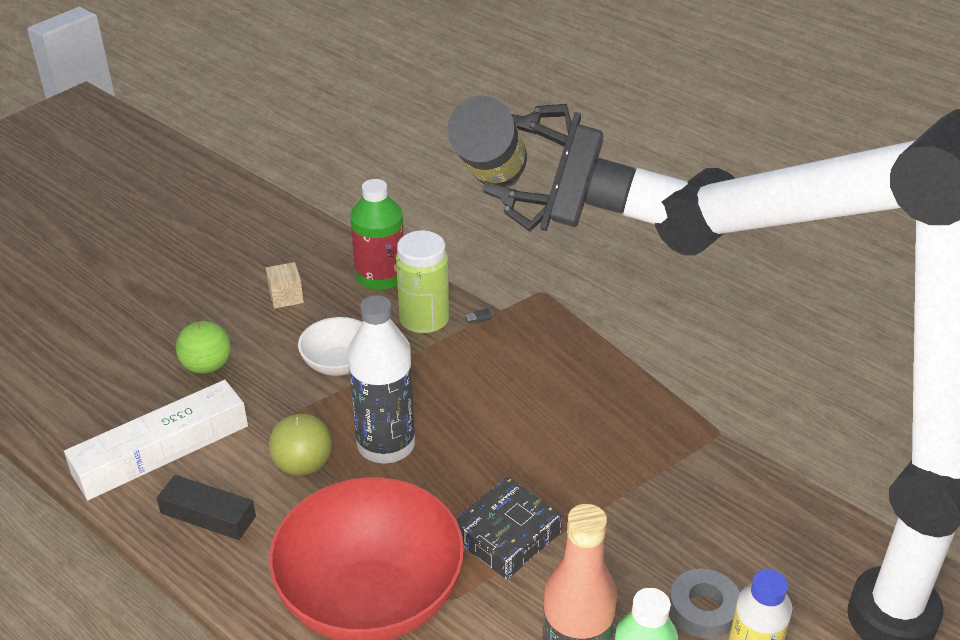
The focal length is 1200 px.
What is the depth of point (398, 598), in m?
1.155
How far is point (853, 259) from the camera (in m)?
3.002
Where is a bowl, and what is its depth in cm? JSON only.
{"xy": [328, 345], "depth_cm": 142.8}
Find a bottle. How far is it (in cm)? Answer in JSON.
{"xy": [581, 583], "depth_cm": 96.3}
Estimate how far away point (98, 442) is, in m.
1.264
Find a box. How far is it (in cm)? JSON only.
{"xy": [155, 439], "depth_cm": 126.8}
